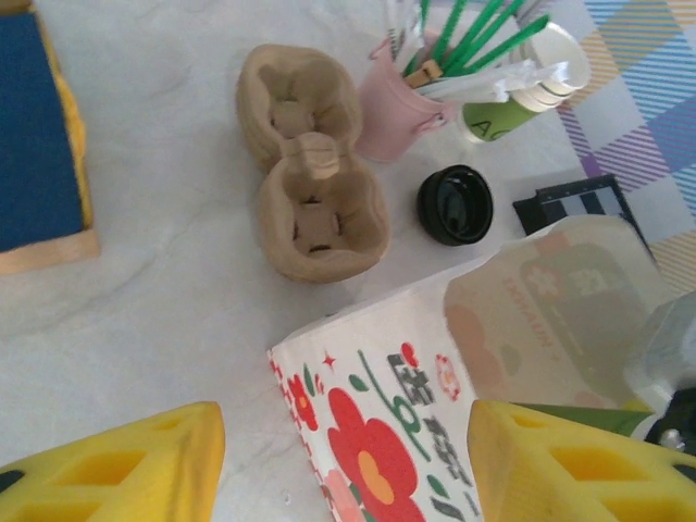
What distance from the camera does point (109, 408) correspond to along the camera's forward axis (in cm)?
32.1

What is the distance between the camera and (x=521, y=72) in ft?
1.140

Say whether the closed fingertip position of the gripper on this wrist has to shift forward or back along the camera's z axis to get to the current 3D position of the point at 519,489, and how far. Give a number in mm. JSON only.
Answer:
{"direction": "back", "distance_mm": 24}

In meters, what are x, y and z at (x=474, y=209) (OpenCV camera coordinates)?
(0.157, -0.063, 0.504)

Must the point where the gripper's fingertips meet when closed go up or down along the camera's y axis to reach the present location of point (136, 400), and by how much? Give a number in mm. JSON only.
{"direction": "down", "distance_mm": 73}

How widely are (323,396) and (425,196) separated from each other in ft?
0.871

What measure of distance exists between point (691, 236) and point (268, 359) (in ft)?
2.126

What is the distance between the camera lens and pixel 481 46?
0.422m

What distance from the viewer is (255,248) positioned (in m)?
0.409

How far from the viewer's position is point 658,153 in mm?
645

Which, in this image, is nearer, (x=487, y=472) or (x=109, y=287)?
(x=487, y=472)

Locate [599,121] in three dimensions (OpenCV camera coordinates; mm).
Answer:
(432, -236, 709)

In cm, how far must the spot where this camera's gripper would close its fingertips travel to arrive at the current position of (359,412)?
16.7

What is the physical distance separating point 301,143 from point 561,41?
1.123 feet

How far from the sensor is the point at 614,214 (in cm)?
60.0

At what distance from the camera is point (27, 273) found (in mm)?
326

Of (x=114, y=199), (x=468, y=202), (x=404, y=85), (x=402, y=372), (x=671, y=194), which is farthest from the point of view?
(x=671, y=194)

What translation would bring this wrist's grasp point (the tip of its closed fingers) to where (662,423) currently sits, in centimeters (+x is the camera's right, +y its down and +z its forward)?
(9.1, 1.1, 2.9)

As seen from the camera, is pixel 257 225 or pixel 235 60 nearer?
pixel 257 225

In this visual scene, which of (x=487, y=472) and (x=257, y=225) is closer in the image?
(x=487, y=472)

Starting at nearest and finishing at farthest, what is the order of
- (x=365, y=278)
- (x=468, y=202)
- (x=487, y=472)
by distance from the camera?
(x=487, y=472), (x=365, y=278), (x=468, y=202)

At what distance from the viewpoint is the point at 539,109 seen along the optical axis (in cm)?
49.9

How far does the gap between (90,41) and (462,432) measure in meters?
0.463

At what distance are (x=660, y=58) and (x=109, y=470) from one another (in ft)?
2.686

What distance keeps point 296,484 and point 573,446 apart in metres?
0.339

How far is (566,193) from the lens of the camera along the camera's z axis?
56.9cm

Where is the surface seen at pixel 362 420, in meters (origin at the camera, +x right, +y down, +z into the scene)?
(0.012, 0.093, 0.250)
